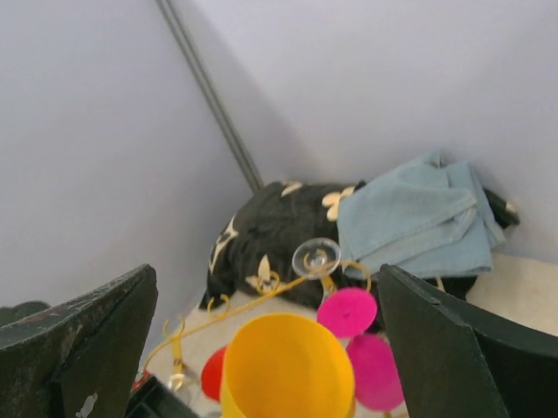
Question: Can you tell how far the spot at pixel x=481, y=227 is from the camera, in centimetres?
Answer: ~67.2 cm

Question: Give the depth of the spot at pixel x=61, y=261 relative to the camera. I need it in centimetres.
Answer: ~82.2 cm

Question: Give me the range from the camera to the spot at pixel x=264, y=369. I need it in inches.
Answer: ~10.1 in

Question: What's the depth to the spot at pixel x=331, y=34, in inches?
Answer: ~29.4 in

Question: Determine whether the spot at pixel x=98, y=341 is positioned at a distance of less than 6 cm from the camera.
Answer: No

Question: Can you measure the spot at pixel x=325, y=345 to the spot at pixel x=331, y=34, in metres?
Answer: ~0.662 m

